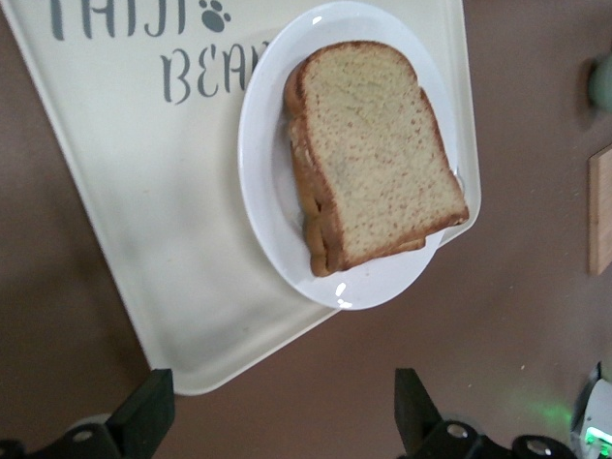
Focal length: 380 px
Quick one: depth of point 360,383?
Around 33.8 centimeters

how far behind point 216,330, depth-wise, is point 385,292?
Around 5.6 centimeters

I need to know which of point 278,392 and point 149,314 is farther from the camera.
Point 278,392

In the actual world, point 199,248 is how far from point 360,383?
Around 20.0 centimeters

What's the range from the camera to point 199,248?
Around 24.0 centimeters

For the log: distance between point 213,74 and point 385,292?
Around 20.6 centimeters

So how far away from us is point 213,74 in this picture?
Around 23.8 centimeters

